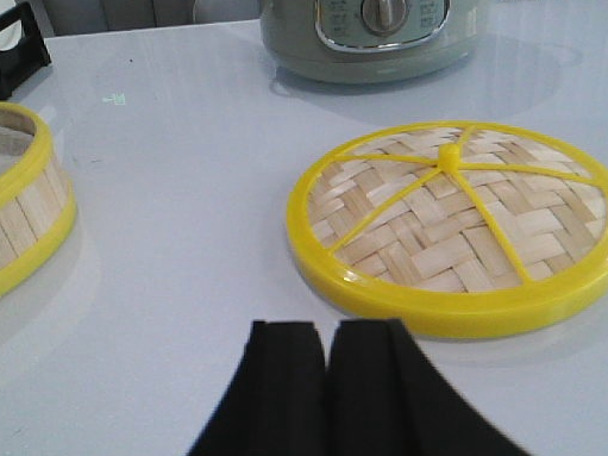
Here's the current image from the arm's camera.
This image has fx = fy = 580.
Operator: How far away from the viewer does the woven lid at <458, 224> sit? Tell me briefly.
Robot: About 340 millimetres.
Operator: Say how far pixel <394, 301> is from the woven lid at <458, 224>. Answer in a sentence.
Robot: I'd say 63 millimetres.
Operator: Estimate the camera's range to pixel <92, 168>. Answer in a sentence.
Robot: Its depth is about 523 millimetres.
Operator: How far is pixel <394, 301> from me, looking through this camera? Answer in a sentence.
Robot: The depth is 317 millimetres.
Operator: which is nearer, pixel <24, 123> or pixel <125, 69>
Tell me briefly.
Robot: pixel <24, 123>
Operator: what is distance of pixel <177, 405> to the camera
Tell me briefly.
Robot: About 302 millimetres.
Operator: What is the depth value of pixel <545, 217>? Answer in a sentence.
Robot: It's 344 millimetres away.
